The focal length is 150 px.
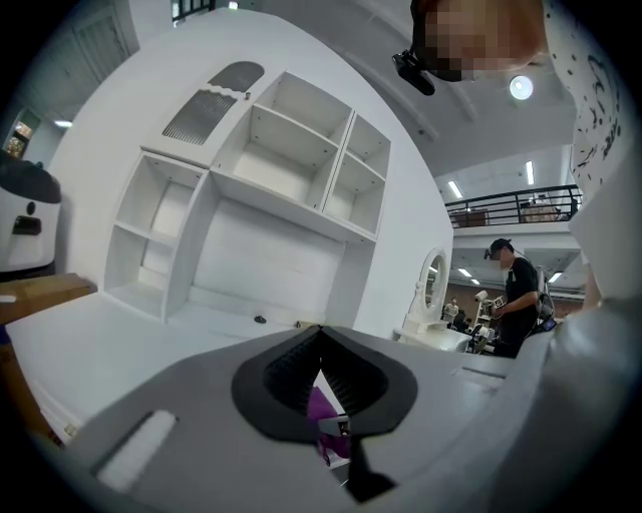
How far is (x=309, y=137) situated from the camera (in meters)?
0.54

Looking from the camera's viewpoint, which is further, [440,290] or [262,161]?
[440,290]

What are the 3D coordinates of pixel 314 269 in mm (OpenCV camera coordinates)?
(-33, 82, 801)

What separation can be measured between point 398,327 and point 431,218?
45.37 inches

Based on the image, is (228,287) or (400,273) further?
(400,273)

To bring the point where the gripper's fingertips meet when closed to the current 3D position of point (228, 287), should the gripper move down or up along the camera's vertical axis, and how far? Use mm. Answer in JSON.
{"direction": "down", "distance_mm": 99}

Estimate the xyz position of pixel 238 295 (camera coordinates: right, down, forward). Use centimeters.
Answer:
(-37.9, 19.2, 63.4)

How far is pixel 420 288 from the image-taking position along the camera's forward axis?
48.59 inches

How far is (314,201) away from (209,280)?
0.58m

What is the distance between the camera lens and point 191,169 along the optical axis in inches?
13.62

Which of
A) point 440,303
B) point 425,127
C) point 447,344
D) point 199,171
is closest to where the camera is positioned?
point 199,171

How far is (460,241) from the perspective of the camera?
2806mm

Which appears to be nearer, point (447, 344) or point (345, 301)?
point (345, 301)

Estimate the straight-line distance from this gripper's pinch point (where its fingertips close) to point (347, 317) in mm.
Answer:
612

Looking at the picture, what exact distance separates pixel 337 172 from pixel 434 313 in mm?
1800

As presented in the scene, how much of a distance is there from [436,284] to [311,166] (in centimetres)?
191.2

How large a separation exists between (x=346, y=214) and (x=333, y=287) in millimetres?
429

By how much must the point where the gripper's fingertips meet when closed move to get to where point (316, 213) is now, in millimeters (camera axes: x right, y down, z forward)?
(-23, -195, 416)

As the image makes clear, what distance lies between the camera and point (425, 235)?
4.286ft

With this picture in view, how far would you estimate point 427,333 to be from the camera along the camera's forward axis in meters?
1.10

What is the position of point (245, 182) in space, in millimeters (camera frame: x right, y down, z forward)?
(-234, -221, 418)

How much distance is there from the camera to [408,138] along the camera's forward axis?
4.080 ft

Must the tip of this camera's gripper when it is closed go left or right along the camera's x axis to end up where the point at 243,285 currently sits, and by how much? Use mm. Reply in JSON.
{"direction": "left", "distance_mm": 364}

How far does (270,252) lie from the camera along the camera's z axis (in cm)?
70.1

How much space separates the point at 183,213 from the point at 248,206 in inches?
11.68

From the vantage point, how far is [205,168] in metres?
0.36

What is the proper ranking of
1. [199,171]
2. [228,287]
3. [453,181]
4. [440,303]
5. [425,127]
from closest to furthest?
[199,171] → [228,287] → [440,303] → [425,127] → [453,181]
